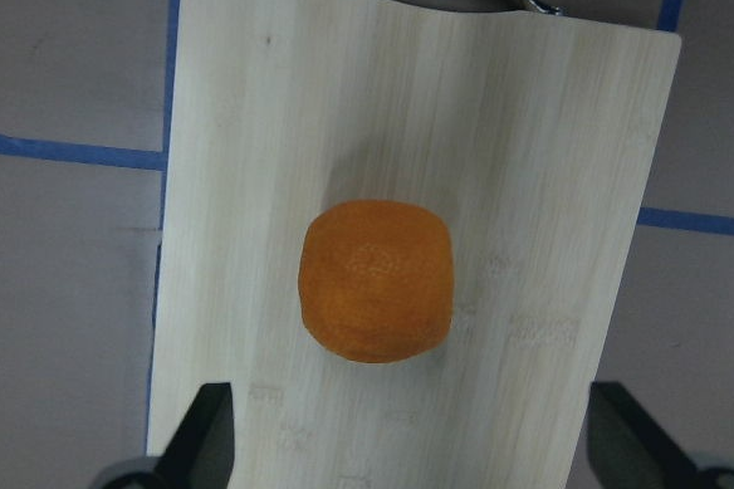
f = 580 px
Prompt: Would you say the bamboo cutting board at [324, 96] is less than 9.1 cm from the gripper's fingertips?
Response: No.

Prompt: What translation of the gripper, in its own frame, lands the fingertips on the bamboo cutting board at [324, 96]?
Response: Left: 2.8 cm / up: 8.8 cm / forward: 10.3 cm.

